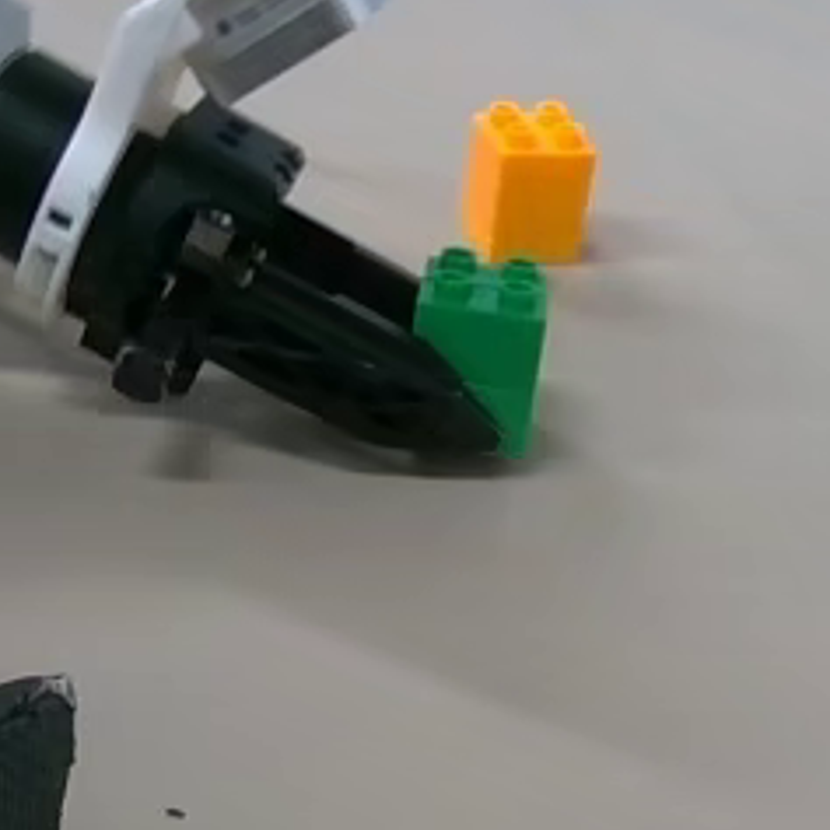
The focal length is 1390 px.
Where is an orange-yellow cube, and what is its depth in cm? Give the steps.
Pixel: (530, 166)
Edge pixels: (467, 182), (590, 182)
Span in the image = 590 - 467 = 123 px
Physical span ≈ 3.8 cm
Depth = focal length * physical span / span in the image = 1390 * 3.8 / 123 = 42.9 cm
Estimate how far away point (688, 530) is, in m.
0.33
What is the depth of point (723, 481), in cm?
34.6
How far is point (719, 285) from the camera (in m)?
0.43
